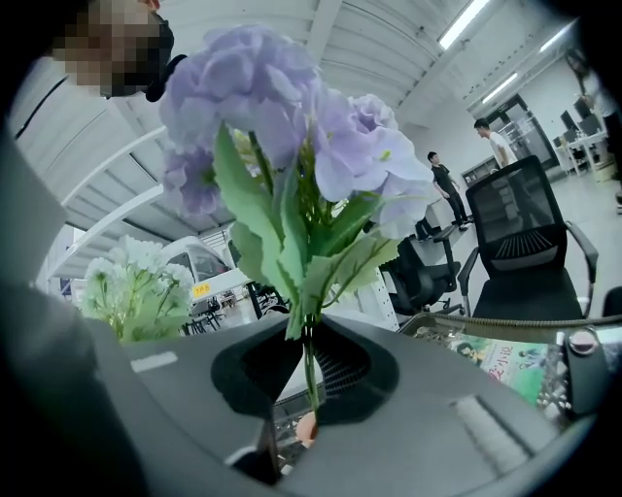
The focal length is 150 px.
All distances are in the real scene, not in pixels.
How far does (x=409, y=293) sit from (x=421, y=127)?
3.364m

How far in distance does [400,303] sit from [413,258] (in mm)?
294

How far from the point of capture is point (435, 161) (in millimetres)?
2134

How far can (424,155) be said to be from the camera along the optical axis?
2.298m

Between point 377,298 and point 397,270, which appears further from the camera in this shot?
point 397,270

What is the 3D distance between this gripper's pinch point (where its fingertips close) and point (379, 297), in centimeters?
53.9

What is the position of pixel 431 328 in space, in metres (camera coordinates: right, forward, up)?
(0.300, 0.285, -0.215)

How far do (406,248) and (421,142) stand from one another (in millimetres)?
3059

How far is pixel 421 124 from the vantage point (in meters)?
2.028

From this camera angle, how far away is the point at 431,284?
2.206 ft

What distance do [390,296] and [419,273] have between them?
0.250 meters

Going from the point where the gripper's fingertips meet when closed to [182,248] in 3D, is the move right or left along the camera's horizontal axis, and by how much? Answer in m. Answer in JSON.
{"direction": "left", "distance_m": 0.531}

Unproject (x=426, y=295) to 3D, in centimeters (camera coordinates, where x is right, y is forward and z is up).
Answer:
(62.5, 67.4, -28.5)

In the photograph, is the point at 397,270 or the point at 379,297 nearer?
the point at 379,297

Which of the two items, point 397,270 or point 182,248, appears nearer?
point 182,248

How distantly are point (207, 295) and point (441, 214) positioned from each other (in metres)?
3.673

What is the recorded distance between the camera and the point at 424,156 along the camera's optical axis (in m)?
2.307

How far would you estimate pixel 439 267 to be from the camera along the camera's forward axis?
2.510 feet

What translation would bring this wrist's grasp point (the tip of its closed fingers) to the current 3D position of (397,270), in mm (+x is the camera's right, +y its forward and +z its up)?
(497, 681, -101)

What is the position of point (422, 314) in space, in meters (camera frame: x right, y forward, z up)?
(0.322, 0.352, -0.210)

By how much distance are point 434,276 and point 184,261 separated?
1.259 metres

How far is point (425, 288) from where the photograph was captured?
0.679m

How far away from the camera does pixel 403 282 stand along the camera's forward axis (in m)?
0.765

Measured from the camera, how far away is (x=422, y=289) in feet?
2.256
